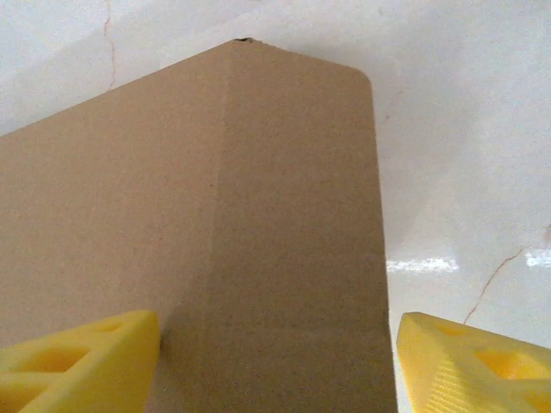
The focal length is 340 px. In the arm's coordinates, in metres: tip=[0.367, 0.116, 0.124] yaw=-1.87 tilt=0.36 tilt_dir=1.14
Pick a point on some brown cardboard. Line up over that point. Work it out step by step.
Brown cardboard: at (203, 194)
Where the gripper would land: (278, 327)
Gap right in the picture ≈ -0.031 m
Gap up in the picture ≈ 0.029 m
Picture right, in the arm's axes = (cos(yaw), sin(yaw)) = (cos(-1.87), sin(-1.87)) = (-0.295, -0.956)
Picture up, in the arm's axes = (-sin(yaw), cos(yaw)) = (0.956, -0.295)
Move = gap right * picture right + gap up * picture up = -0.031 * (-0.295, -0.956) + 0.029 * (0.956, -0.295) = (0.037, 0.021) m
Goal = tip + move = (0.367, 0.116) + (0.037, 0.021) = (0.404, 0.137) m
Distance to move = sqrt(0.037^2 + 0.021^2) = 0.043 m
Lined up already (within 0.02 m)? 0.043 >= 0.02, so no
